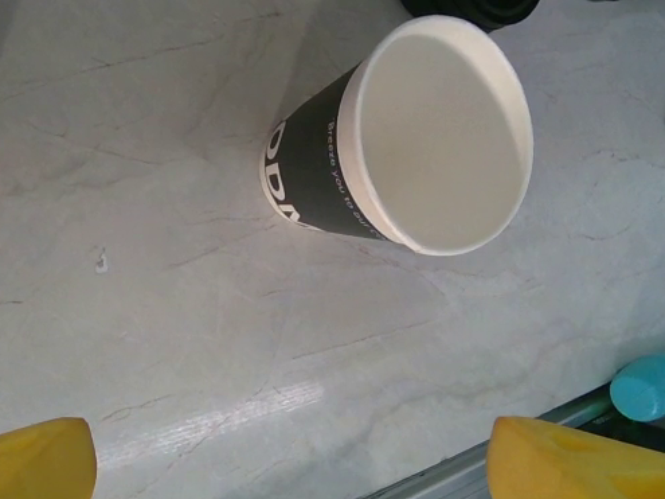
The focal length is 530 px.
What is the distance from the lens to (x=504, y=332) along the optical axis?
0.374 meters

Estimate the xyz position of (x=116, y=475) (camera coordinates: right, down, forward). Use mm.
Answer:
(-102, 106, 239)

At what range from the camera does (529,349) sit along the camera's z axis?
0.388m

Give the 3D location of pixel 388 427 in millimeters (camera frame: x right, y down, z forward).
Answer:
(34, 107, 323)

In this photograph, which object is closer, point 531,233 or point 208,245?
point 208,245

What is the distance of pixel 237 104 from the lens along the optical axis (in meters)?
0.270

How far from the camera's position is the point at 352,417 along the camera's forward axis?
0.309m

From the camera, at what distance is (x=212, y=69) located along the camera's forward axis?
10.34 inches

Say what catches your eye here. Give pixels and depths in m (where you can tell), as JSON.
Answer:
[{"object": "pale marbled table", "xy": [133, 272], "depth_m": 0.243}, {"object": "takeout coffee cup", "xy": [401, 145]}]

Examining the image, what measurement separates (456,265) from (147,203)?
0.200m

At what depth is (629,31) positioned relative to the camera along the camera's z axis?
0.449 m

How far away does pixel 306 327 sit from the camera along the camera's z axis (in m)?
0.292

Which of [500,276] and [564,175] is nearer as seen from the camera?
[500,276]

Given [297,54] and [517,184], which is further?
[297,54]

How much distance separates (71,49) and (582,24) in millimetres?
371

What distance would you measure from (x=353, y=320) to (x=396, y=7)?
0.627 ft

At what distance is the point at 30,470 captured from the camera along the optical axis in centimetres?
6.9

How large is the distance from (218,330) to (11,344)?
0.094 metres
